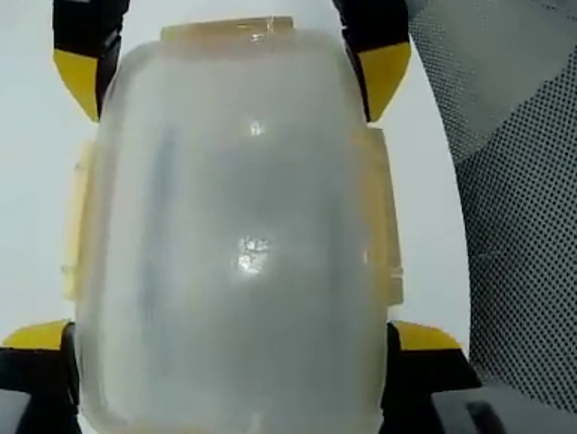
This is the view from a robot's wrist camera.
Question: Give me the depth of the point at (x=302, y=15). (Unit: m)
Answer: 0.217m.

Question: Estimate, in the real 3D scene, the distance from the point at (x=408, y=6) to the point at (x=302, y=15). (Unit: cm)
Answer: They're about 12.1cm apart.

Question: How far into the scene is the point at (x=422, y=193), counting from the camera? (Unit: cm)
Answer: Looks like 18.1cm.

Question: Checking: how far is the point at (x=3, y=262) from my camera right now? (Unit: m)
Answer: Roughly 0.164m from the viewpoint.

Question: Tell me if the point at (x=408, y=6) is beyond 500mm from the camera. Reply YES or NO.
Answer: NO.

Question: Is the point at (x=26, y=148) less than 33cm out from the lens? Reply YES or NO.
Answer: YES.

